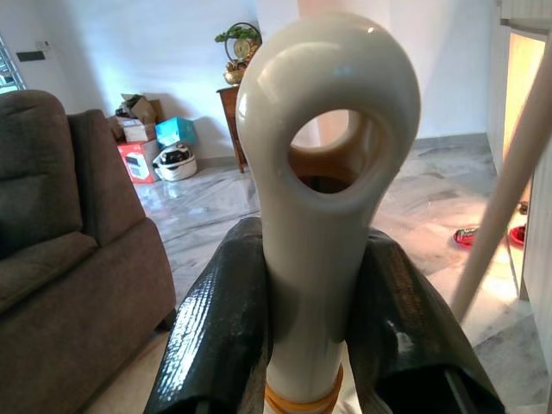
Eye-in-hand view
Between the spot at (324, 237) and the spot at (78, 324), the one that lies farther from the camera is the spot at (78, 324).
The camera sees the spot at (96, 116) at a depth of 99.1cm.
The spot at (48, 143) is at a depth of 87.7cm.
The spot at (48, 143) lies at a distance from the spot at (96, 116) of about 16.1cm.
